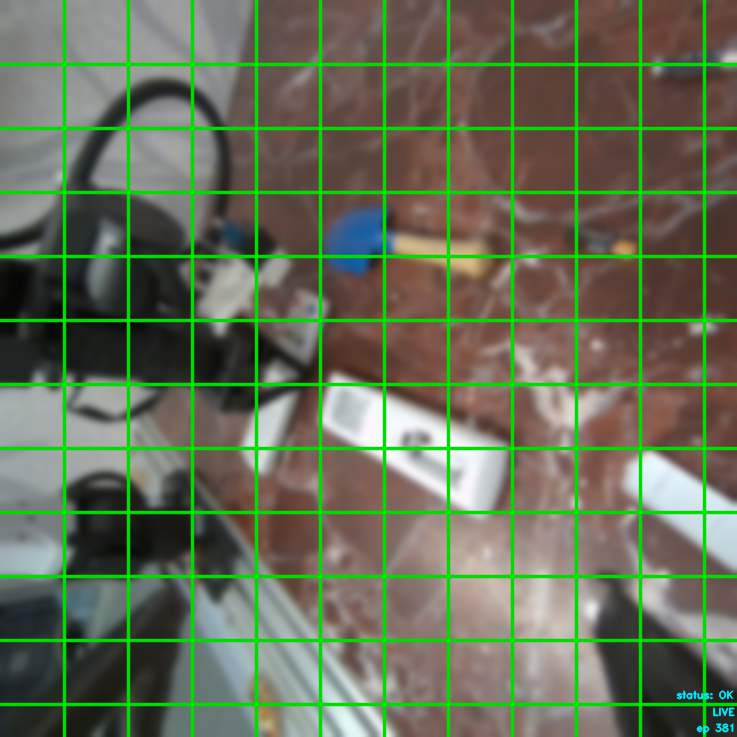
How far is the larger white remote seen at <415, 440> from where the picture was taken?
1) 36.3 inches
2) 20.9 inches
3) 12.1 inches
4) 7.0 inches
3
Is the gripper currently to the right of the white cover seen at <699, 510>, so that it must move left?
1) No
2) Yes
1
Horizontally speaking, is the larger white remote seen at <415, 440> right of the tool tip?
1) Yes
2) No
1
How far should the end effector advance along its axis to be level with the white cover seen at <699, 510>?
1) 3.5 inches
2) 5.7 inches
1
